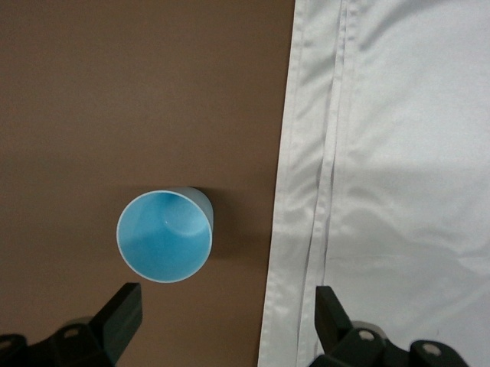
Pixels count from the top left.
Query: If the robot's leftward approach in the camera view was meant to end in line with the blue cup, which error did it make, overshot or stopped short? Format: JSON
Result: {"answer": "stopped short"}
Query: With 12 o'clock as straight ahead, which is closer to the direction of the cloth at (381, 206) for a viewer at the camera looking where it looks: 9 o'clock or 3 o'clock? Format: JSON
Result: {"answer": "3 o'clock"}
